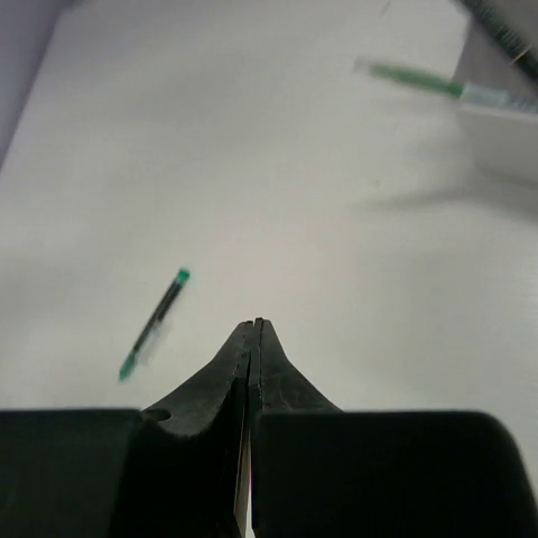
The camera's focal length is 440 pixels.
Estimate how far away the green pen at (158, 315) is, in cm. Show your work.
True size ~ 12.0 cm
Endpoints: (120, 380), (186, 269)
Size in pixels = sqrt((186 - 120)**2 + (380 - 269)**2) = 129 px
Depth = focal length * true size / size in pixels = 440 * 12.0 / 129 = 40.9 cm
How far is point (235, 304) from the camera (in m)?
0.354
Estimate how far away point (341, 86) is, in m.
0.355
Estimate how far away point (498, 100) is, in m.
0.216
